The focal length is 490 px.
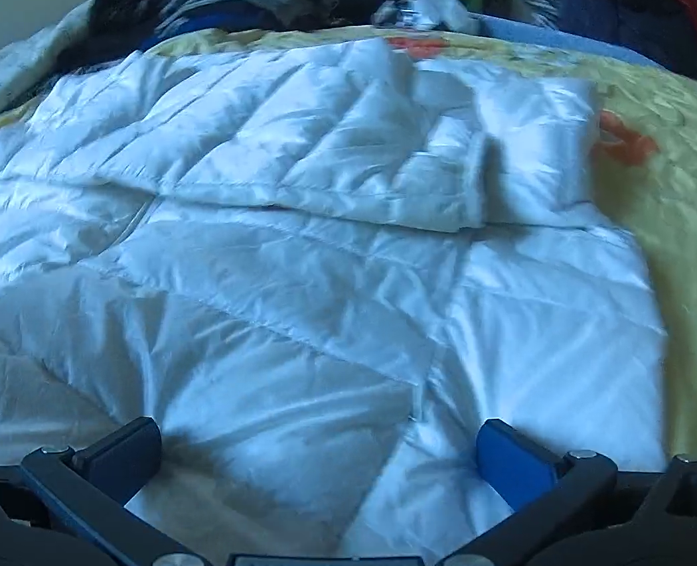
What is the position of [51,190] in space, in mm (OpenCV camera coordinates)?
(-191, -63, 275)

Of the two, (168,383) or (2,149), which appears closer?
(168,383)

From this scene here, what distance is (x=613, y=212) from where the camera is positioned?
26.5cm

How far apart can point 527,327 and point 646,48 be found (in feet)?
4.806

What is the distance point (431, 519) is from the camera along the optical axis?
118 mm

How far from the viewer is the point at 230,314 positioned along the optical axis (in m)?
0.170

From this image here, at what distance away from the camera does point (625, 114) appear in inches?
16.35

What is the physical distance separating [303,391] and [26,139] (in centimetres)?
36.8

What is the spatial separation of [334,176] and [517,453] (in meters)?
0.158

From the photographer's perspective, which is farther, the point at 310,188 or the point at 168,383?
the point at 310,188

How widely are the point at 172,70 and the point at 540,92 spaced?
283 millimetres

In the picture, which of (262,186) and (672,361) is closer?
(672,361)

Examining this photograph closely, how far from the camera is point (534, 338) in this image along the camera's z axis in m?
0.167

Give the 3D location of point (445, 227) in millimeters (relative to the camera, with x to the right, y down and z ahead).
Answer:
(43, -25, 218)

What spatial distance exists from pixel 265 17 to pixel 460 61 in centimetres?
43.9

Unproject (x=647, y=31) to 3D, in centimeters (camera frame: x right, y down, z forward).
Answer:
(88.4, -75.0, 112.6)

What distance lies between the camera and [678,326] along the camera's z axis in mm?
188

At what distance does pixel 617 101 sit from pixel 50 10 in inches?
80.76

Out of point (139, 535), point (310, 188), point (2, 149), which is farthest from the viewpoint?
point (2, 149)

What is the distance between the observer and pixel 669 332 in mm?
186

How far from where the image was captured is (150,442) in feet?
0.394

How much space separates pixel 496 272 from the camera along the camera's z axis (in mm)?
196

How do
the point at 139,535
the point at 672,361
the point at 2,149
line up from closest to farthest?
the point at 139,535, the point at 672,361, the point at 2,149
